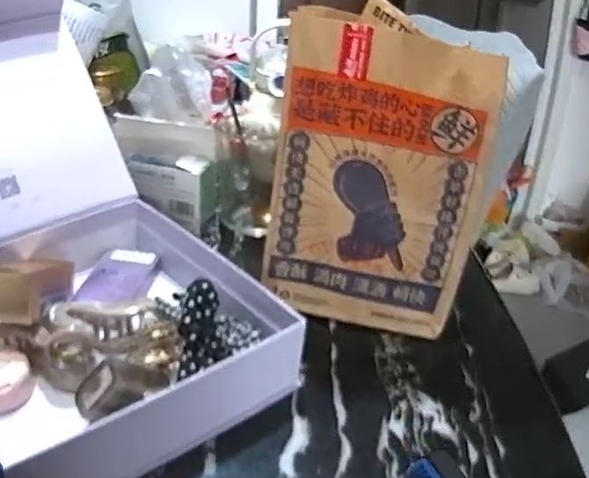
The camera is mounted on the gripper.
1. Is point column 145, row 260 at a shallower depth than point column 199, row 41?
yes
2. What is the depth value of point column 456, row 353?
approximately 42.4 centimetres
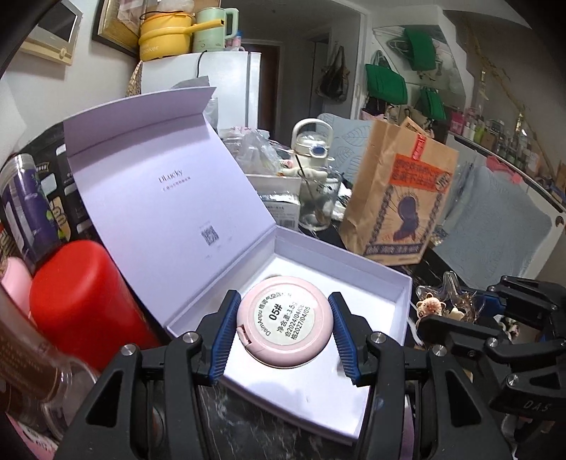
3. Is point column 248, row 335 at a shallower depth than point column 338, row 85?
yes
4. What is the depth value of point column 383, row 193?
approximately 27.2 centimetres
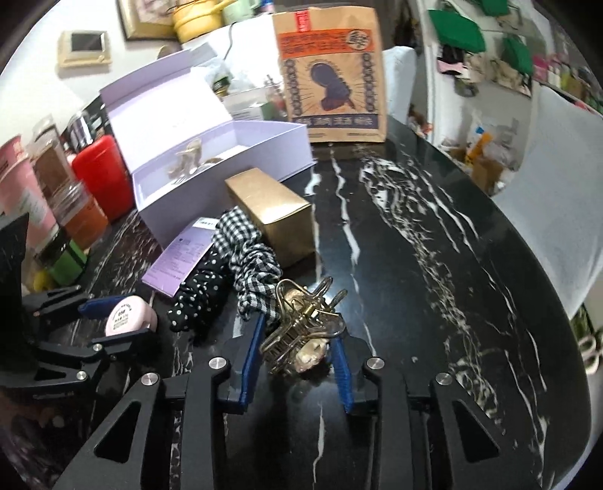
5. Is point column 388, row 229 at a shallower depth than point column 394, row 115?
yes
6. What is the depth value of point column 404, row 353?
approximately 11.6 centimetres
